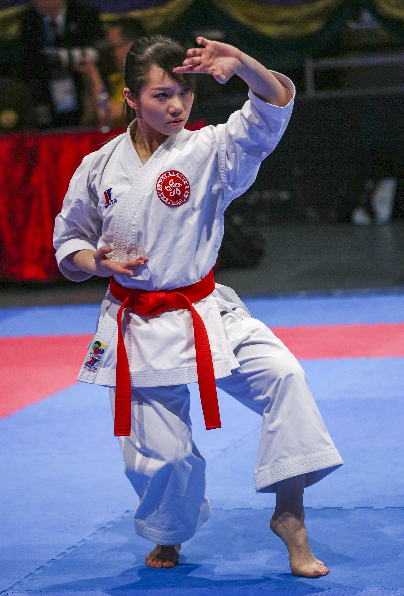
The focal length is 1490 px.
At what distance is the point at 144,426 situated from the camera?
422cm

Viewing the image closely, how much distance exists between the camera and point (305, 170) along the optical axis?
2145 centimetres

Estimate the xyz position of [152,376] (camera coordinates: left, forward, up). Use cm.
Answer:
(14, 414, -22)

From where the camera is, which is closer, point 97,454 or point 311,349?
point 97,454

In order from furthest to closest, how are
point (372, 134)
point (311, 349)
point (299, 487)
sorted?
point (372, 134) > point (311, 349) > point (299, 487)

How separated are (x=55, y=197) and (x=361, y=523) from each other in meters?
9.02

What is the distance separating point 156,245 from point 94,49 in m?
11.0

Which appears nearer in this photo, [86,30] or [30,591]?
[30,591]

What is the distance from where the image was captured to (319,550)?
441cm

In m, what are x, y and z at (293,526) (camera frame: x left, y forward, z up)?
(-0.25, 4.04, -0.62)

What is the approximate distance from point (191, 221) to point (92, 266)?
1.02 ft

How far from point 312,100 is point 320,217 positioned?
190cm

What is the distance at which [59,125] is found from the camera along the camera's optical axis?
15234 millimetres

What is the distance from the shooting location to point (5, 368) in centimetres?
932

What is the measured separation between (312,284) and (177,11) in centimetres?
345

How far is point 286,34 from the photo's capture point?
15.0 meters

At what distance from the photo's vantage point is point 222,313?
4.39 m

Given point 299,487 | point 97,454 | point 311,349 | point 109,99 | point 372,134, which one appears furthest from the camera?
point 372,134

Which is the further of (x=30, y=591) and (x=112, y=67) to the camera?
(x=112, y=67)

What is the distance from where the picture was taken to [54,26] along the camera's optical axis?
1504 cm

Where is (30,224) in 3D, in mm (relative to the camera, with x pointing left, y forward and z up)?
(1567, 13641, 670)

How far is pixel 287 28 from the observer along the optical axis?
15.0m

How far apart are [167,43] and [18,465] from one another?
258cm
